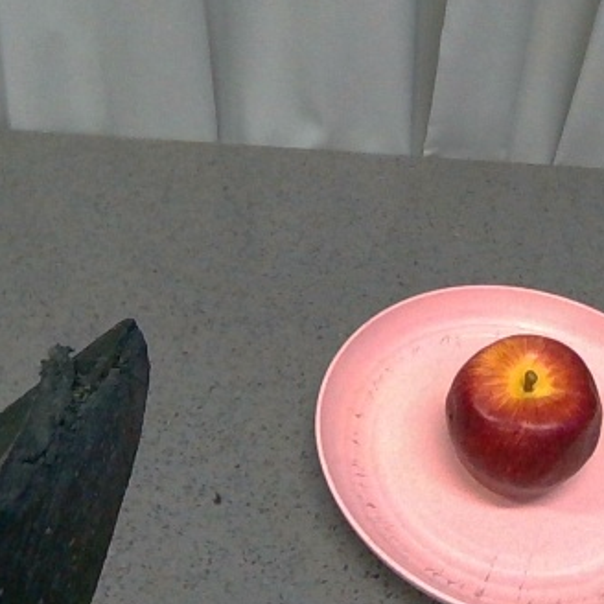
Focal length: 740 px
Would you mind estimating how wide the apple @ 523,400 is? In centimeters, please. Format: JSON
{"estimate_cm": 7.9}
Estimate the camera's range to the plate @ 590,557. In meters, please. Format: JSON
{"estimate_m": 0.370}
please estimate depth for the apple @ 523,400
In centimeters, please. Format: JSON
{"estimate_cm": 36.6}
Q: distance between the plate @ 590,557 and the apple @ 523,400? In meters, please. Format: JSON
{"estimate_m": 0.088}
